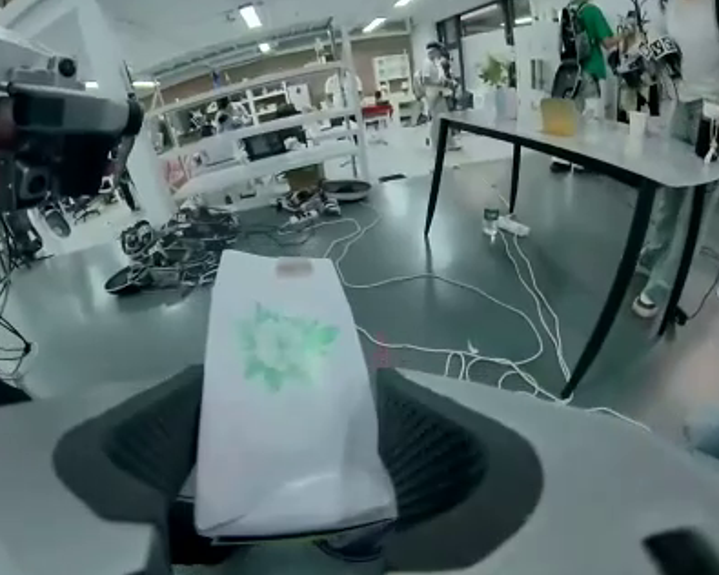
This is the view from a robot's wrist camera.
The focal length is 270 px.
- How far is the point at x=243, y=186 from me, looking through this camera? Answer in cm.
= 247.1
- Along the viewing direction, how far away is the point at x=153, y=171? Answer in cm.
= 188.4
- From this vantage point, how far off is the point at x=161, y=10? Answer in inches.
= 64.0
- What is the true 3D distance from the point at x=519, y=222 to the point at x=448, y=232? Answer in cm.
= 49.3
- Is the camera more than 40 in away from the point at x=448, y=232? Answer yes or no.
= yes
